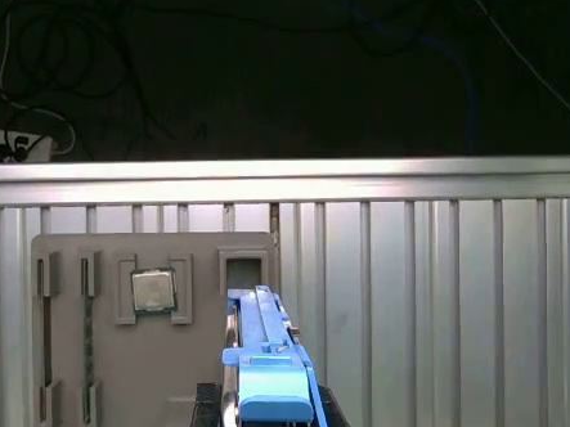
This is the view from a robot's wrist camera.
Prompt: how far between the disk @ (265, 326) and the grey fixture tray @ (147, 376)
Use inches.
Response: 12 inches

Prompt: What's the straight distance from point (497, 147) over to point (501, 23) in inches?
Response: 12 inches

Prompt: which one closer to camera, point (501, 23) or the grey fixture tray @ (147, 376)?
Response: the grey fixture tray @ (147, 376)

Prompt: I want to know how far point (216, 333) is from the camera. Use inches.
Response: 17 inches

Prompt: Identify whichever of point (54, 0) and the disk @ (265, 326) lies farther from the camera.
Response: point (54, 0)

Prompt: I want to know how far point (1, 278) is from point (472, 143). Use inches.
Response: 47 inches

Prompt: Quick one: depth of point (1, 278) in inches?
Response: 17 inches

